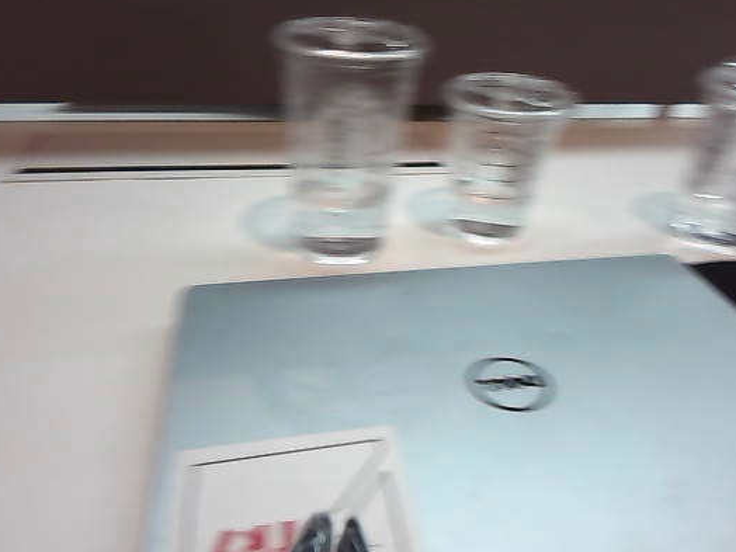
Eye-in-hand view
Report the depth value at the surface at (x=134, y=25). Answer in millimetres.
In camera coordinates, the surface at (x=134, y=25) has a depth of 619 mm.
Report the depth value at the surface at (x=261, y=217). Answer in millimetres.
In camera coordinates, the surface at (x=261, y=217) has a depth of 500 mm.
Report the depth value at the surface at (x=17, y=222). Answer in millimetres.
In camera coordinates, the surface at (x=17, y=222) has a depth of 477 mm.
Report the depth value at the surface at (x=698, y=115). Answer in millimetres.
In camera coordinates, the surface at (x=698, y=115) has a depth of 791 mm.
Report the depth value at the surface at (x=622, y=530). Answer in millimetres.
In camera coordinates, the surface at (x=622, y=530) has a depth of 240 mm.
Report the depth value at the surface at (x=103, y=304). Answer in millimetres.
In camera coordinates, the surface at (x=103, y=304) has a depth of 391 mm.
